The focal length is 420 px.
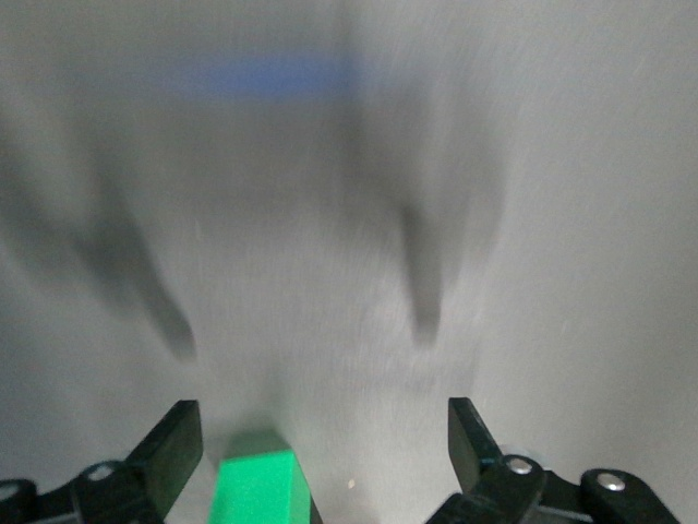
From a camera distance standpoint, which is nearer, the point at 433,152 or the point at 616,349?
the point at 433,152

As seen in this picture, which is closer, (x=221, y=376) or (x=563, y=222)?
(x=563, y=222)

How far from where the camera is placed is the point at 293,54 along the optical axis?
109mm

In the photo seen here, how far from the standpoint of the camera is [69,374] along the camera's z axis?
6.50 inches

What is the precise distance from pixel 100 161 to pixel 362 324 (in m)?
0.100

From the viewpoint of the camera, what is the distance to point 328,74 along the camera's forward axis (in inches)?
4.43

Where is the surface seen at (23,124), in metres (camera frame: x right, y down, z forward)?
(-0.091, -0.039, 0.116)

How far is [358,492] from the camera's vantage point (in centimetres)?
21.6

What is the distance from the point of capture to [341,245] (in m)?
0.140

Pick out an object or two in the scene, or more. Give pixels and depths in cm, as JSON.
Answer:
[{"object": "green cube", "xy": [256, 491], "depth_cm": 17.4}]

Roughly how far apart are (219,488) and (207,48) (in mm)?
167

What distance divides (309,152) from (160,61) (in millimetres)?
45

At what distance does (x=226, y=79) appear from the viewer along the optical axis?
0.367 ft

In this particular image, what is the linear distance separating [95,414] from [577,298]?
0.200 meters

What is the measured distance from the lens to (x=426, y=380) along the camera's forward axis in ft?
0.574

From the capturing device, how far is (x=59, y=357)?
16.0 centimetres

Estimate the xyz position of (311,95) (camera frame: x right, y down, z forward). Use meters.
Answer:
(-0.011, -0.047, 0.115)
